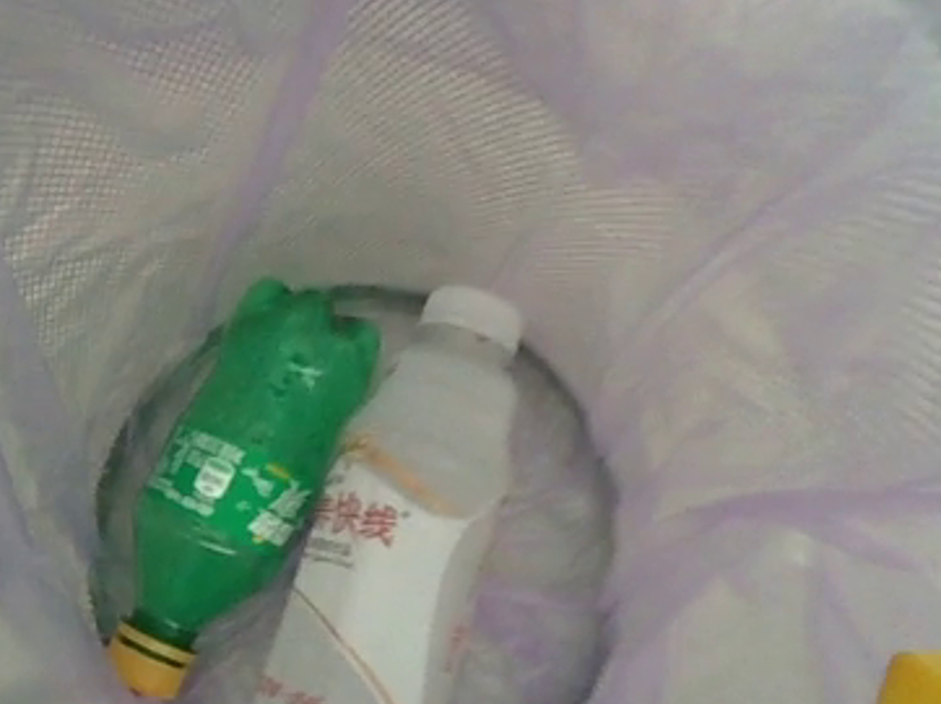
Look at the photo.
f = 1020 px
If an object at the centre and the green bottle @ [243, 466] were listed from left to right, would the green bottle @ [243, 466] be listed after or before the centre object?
before
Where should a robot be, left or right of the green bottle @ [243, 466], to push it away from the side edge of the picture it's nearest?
left
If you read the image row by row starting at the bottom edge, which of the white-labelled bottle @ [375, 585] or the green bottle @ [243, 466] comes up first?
the white-labelled bottle
